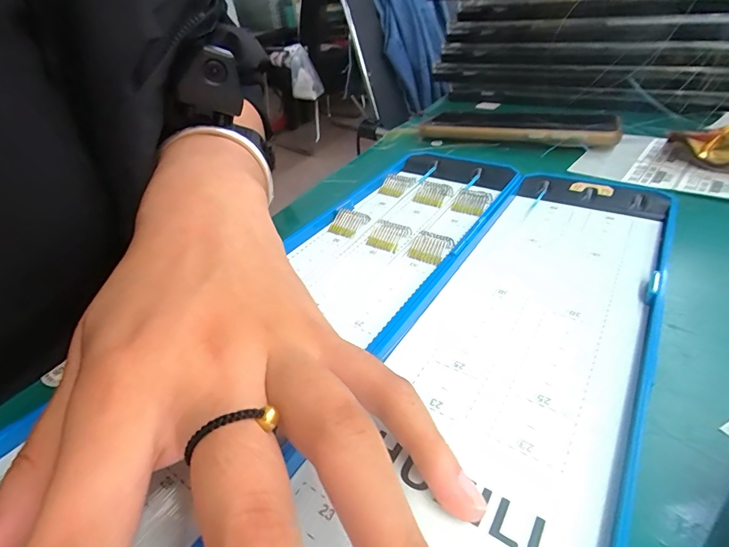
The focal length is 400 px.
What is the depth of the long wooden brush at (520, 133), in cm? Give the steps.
Edge pixels: (419, 133), (622, 136)
Actual size parallel to the image plane: about 17.6 cm
Size in the image = sqrt((622 - 419)^2 + (136 - 133)^2) = 203 px
Distance from the camera = focal length * actual size / size in the image = 400 * 17.6 / 203 = 34.7 cm
